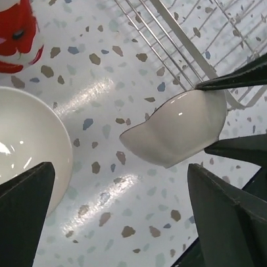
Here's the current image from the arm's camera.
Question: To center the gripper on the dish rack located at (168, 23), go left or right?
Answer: The answer is right.

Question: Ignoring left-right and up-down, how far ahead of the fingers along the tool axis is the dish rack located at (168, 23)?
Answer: 21.6 cm forward.

